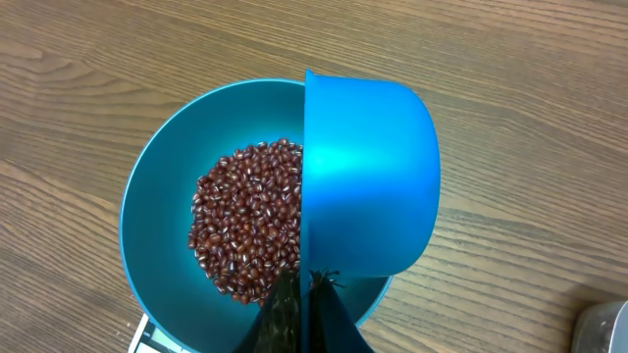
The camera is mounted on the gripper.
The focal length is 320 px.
Q: The surface at (480, 34) closer than 10 cm to the lens? Write 1 for yes and 0 for no.
A: 0
Q: The surface at (528, 154) closer than 60 cm to the lens? Write 1 for yes and 0 for no.
A: 1
Q: The surface at (392, 19) closer than 10 cm to the lens? Write 1 for yes and 0 for no.
A: 0
Q: The surface at (549, 188) closer than 60 cm to the lens? Write 1 for yes and 0 for no.
A: 1
